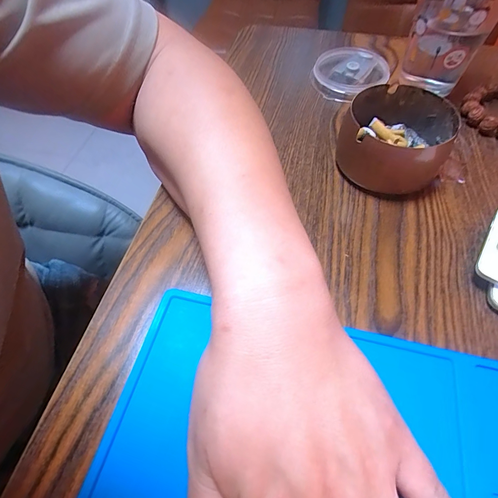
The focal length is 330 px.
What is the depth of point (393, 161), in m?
0.258
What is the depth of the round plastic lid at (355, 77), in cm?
36.8
